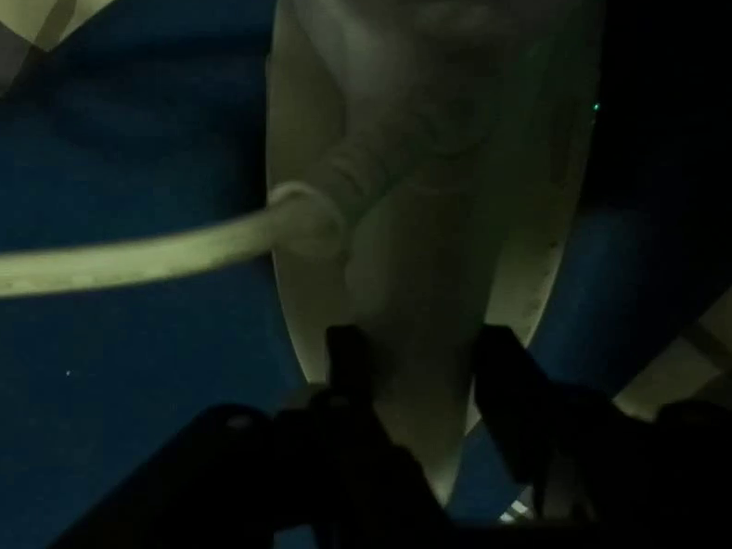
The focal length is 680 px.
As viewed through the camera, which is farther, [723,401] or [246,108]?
[723,401]

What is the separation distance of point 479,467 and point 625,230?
0.462 feet

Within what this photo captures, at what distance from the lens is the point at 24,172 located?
0.292 meters

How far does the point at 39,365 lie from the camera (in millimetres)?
335

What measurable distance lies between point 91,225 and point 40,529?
20.9 centimetres

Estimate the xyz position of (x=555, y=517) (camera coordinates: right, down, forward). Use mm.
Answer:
(32, 42, 120)

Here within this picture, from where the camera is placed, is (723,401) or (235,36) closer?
(235,36)

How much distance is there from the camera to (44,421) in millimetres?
352

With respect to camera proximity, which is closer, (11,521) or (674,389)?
(674,389)

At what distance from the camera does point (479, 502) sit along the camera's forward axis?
361 mm

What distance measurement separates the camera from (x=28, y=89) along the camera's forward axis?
0.278 meters

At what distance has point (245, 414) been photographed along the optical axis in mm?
117

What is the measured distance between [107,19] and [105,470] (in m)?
0.238

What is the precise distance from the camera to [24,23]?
10.69 inches

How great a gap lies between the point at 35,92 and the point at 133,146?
47 millimetres

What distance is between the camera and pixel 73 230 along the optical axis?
11.94 inches

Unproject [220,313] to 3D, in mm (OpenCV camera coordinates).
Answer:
(-69, 19, 315)

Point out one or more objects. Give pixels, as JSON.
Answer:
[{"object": "cord", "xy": [28, 274]}]
